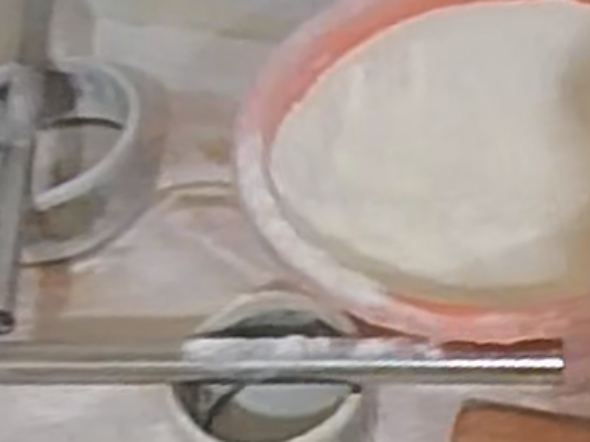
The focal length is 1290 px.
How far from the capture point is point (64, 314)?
773 mm

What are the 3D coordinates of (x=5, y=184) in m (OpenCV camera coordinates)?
(-0.155, -0.021, 0.733)

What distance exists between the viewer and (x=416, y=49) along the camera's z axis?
0.76m

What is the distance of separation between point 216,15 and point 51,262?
24.8cm

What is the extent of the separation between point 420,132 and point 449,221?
5.7cm

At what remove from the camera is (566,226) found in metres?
0.73

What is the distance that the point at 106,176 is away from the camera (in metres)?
0.77

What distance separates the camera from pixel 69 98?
85.2 centimetres

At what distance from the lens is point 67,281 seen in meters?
0.78

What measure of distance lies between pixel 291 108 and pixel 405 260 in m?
0.11

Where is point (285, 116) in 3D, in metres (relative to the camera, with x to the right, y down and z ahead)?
(-0.005, -0.059, 0.728)

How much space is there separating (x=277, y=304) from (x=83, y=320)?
146 mm

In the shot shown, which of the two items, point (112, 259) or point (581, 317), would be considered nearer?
point (581, 317)

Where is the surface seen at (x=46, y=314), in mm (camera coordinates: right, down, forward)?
(-139, 52, 771)

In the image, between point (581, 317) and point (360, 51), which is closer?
point (581, 317)

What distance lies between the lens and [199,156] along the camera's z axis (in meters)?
0.83

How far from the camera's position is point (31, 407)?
0.72 metres

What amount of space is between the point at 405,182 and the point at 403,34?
88mm

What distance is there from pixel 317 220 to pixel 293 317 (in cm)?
5.7

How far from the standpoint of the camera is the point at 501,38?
0.75m
